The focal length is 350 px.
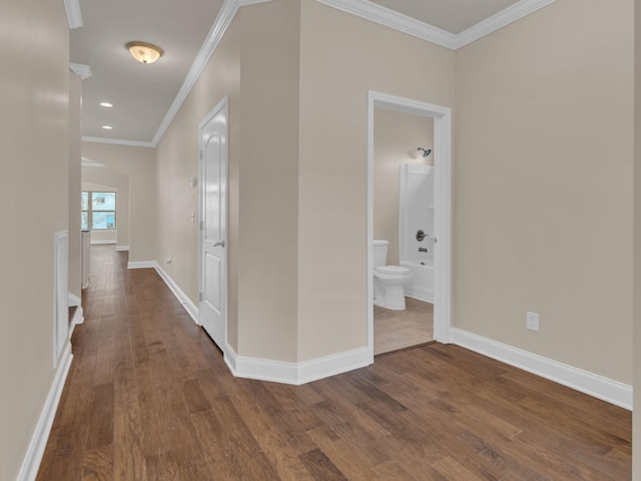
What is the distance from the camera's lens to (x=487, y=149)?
2.81 metres

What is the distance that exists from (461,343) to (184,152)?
386cm

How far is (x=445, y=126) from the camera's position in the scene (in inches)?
120

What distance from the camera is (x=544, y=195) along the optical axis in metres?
2.44

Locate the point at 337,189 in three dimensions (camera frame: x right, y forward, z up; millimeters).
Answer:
(119, 2477, 356)

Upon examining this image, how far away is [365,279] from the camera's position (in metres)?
2.62

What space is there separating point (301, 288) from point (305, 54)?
1.55 metres

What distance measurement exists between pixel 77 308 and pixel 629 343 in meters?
4.62

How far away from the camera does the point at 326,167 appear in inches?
95.3

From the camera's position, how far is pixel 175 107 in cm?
486

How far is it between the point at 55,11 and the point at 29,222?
1.44 metres

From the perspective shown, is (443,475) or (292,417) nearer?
(443,475)

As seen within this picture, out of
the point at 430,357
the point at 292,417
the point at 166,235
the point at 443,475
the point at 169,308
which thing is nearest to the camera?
the point at 443,475

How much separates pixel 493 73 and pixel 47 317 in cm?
342

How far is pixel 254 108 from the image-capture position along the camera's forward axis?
7.80 ft

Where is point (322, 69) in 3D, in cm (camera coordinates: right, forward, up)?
(2, 239, 116)

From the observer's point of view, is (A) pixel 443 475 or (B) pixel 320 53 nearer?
(A) pixel 443 475

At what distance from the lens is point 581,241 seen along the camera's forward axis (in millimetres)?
2251

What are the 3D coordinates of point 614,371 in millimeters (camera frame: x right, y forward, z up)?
(1764, 2116, -784)

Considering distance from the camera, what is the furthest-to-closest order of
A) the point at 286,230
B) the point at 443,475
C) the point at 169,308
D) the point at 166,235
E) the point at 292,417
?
the point at 166,235 → the point at 169,308 → the point at 286,230 → the point at 292,417 → the point at 443,475

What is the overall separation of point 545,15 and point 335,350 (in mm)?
2740

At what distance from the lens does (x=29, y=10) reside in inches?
61.4
